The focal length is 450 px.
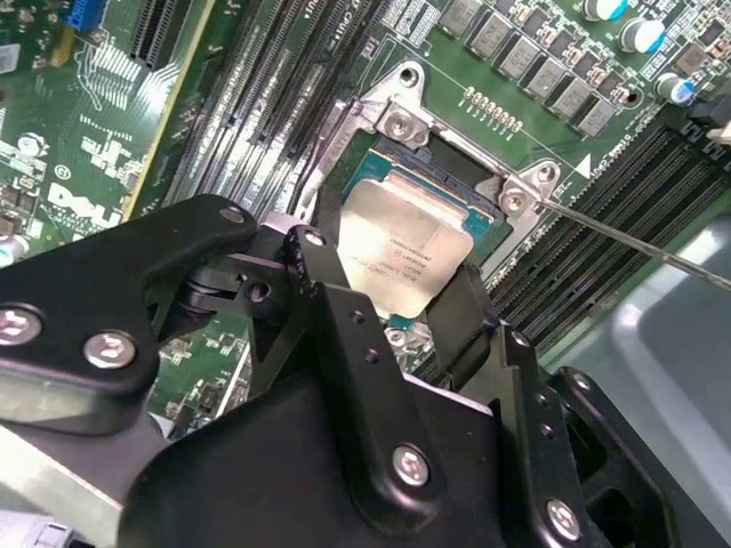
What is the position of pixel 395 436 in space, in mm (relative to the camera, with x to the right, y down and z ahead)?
(5, 24, 64)

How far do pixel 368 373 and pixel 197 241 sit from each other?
44 millimetres

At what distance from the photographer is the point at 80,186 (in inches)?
6.18

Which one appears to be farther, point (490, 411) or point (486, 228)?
point (486, 228)

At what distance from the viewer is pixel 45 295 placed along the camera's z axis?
62 mm

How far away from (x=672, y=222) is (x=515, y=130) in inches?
2.65

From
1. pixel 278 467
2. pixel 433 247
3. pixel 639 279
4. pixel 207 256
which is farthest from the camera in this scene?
pixel 639 279

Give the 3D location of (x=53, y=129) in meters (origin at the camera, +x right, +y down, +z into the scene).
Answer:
(-0.102, -0.047, 0.146)

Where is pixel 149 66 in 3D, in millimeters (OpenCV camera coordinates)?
(-61, -59, 128)

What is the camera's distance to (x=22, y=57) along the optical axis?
11.1cm

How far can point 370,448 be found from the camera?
0.061 meters

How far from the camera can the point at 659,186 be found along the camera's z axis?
15.2 cm

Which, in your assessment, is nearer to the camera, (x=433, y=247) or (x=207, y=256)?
(x=207, y=256)

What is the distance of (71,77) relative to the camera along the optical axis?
0.138m

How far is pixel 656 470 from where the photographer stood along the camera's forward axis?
92mm

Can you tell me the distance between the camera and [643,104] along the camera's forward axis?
14.0 cm

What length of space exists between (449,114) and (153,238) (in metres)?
0.098

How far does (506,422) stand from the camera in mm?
87

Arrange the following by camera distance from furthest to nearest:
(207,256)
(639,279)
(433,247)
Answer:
(639,279), (433,247), (207,256)

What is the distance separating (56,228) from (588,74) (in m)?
0.189

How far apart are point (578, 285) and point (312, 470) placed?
0.474 feet

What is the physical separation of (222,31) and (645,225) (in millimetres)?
151

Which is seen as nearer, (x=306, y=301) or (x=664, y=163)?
(x=306, y=301)
